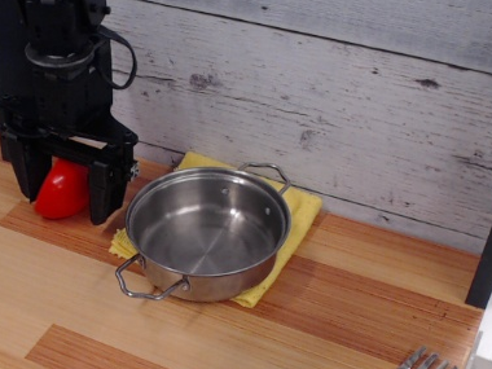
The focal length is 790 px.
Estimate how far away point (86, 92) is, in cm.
47.9
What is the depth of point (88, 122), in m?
0.490
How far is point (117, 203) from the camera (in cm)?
53.2
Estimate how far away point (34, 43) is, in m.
0.454
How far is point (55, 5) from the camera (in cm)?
43.5
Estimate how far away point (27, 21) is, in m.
0.456
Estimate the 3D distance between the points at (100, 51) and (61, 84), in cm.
3.4
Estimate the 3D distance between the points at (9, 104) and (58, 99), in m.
0.047
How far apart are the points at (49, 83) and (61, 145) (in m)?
0.047
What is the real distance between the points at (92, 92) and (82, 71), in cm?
2.1
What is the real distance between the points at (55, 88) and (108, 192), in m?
0.071
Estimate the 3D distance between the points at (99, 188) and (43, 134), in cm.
5.5
